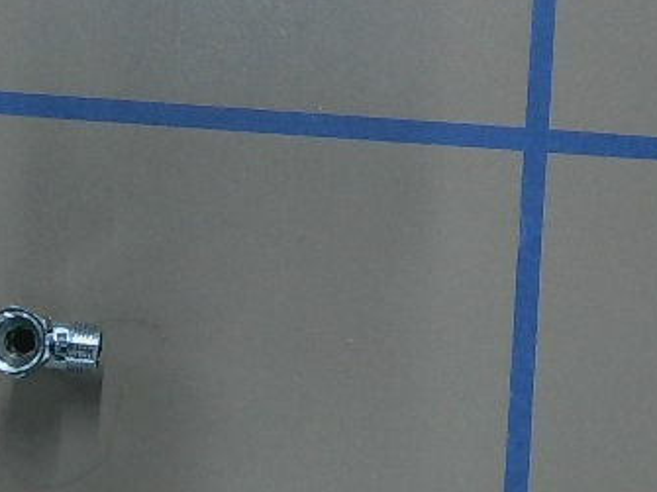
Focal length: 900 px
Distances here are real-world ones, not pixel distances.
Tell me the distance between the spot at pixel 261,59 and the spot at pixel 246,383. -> 140 mm
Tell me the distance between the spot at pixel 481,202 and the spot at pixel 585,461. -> 118 mm
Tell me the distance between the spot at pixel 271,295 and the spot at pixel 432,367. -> 75 mm
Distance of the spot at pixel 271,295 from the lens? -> 385 mm
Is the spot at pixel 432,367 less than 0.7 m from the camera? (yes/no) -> yes
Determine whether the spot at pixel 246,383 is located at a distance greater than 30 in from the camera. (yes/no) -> no
